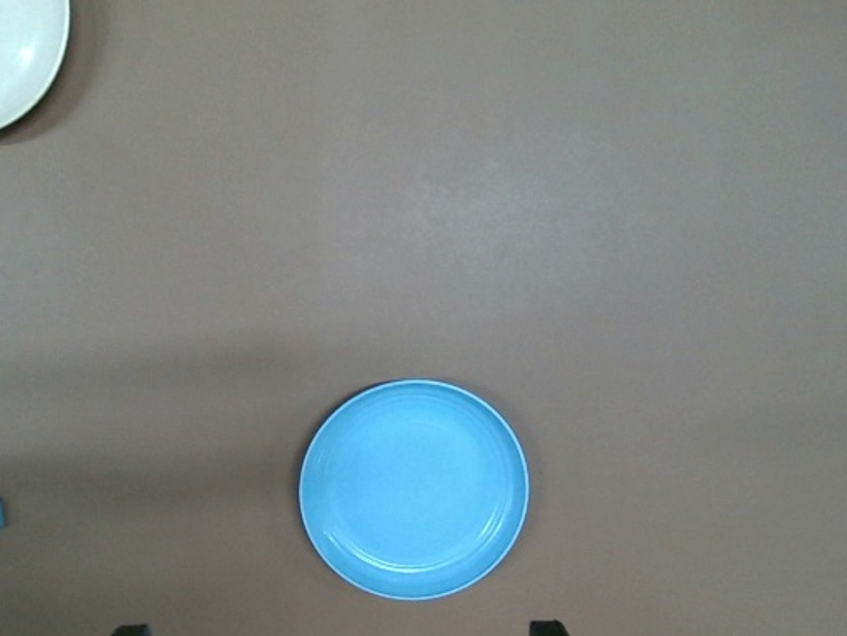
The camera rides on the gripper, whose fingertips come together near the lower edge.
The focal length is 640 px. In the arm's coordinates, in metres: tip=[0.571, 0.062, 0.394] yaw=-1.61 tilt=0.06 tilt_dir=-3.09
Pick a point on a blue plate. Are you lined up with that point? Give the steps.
Blue plate: pixel (416, 469)
Where the gripper would land: (365, 394)
Error right in the picture: about 0.044 m
Error up in the picture: about -0.071 m
Picture right, in the arm's axes = (cos(yaw), sin(yaw)) = (cos(-1.61), sin(-1.61)) = (-0.039, -0.999)
Picture up, in the arm's axes = (-sin(yaw), cos(yaw)) = (0.999, -0.039)
Move = error right * picture right + error up * picture up = 0.044 * (-0.039, -0.999) + (-0.071) * (0.999, -0.039) = (-0.073, -0.041) m
New position = tip + move = (0.571, 0.062) + (-0.073, -0.041) = (0.498, 0.021) m
Distance to move = sqrt((-0.073)^2 + (-0.041)^2) = 0.084 m
Lined up (within 0.02 m)? 0.084 >= 0.02, so no
